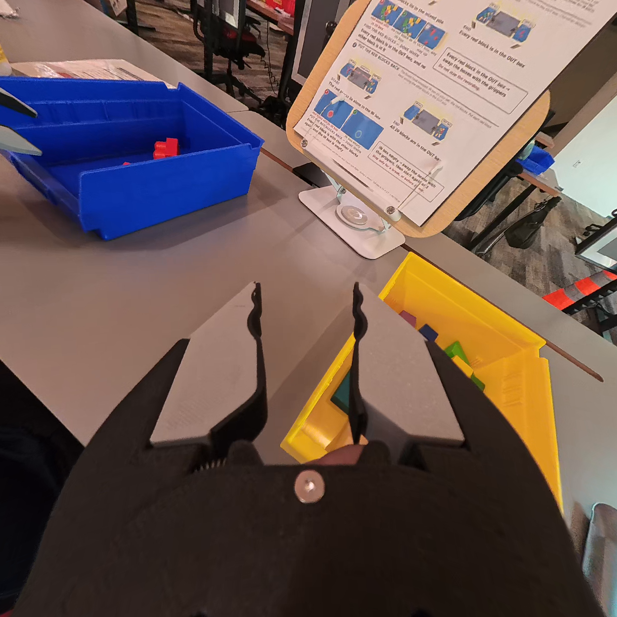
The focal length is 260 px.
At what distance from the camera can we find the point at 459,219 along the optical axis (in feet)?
5.611

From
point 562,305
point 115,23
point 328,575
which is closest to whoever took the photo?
point 328,575

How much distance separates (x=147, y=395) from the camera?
72 mm

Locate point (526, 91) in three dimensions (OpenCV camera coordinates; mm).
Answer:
(278, -276, 330)

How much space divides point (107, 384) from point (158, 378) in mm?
237

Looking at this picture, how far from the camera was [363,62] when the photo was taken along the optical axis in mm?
402

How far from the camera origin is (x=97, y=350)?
0.267 m

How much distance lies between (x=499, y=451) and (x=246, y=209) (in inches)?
19.78

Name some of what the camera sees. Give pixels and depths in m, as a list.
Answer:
- yellow box (467, 320): 0.377 m
- white stand (321, 215): 0.542 m
- red brick (165, 148): 0.463 m
- blue box (160, 193): 0.354 m

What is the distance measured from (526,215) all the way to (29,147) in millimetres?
2486

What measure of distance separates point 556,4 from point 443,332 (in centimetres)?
42.9

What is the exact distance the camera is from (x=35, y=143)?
0.369 meters

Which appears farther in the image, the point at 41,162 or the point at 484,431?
the point at 41,162

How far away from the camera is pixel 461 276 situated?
575 mm

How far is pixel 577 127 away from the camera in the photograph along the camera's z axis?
4468 millimetres

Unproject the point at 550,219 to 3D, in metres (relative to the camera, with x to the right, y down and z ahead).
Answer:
(3.530, -1.303, 3.769)

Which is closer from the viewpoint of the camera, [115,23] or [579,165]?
[115,23]

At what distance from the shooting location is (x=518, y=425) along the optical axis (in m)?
0.285
